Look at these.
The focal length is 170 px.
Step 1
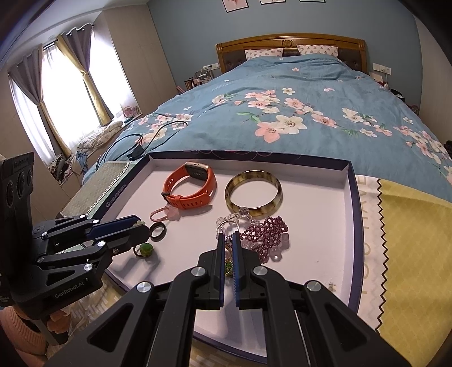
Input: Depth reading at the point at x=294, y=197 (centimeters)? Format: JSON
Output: {"answer_cm": 17}
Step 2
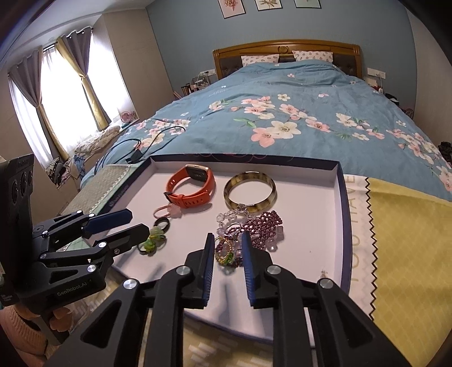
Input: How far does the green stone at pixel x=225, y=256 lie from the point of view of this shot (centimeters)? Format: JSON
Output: {"answer_cm": 15}
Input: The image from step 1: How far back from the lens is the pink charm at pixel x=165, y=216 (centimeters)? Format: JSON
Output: {"answer_cm": 19}
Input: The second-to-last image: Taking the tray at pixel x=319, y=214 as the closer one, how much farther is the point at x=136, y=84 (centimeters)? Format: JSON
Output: {"answer_cm": 163}
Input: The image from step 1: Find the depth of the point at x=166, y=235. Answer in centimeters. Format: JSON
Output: {"answer_cm": 18}
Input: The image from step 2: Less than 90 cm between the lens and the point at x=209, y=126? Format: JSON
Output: {"answer": true}
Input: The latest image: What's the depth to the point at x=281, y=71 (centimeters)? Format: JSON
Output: {"answer_cm": 125}
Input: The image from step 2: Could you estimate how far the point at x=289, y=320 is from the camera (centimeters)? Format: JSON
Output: {"answer_cm": 5}
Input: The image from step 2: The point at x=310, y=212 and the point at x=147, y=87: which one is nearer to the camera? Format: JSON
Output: {"answer": "point at x=310, y=212"}
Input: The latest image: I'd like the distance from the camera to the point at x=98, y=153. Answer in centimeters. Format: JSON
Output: {"answer_cm": 162}
